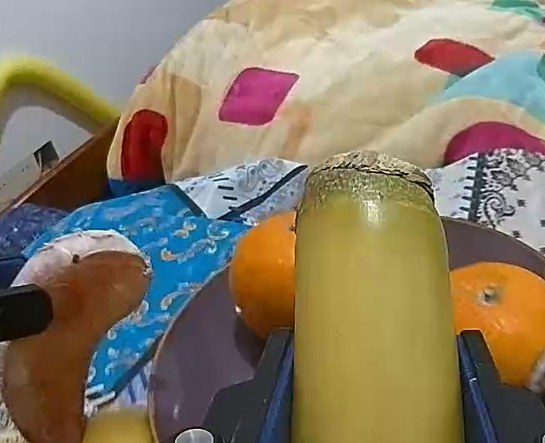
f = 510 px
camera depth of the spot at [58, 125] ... 1.347 m
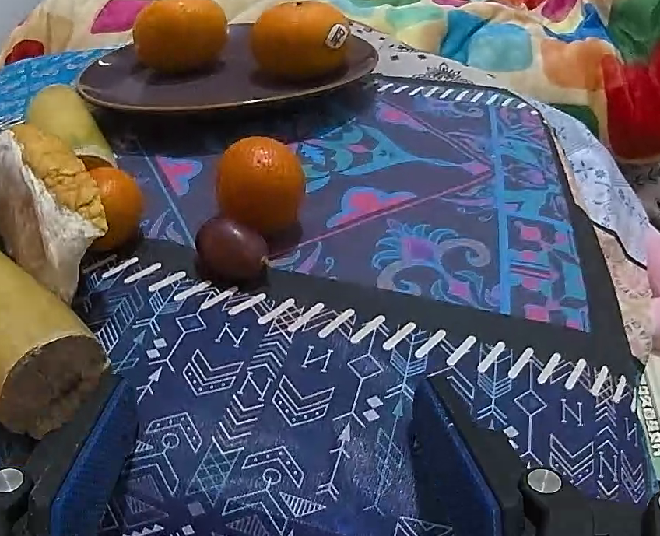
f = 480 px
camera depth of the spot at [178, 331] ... 0.144 m
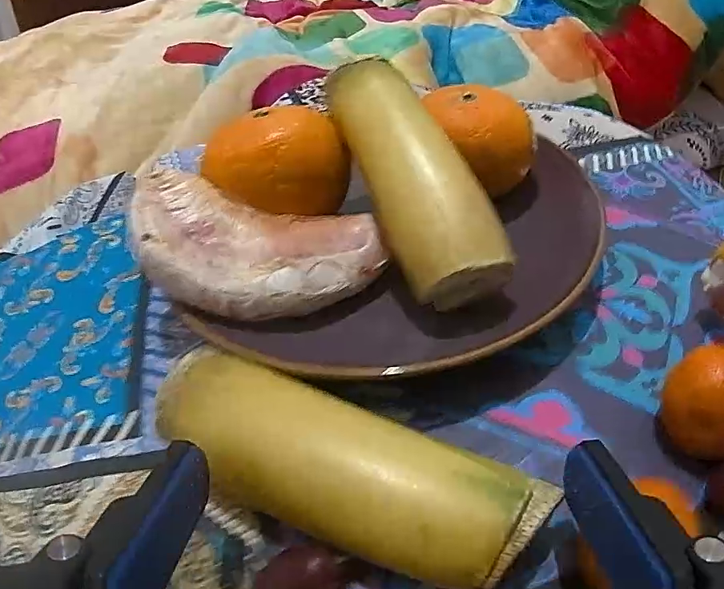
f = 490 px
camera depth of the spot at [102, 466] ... 0.149 m
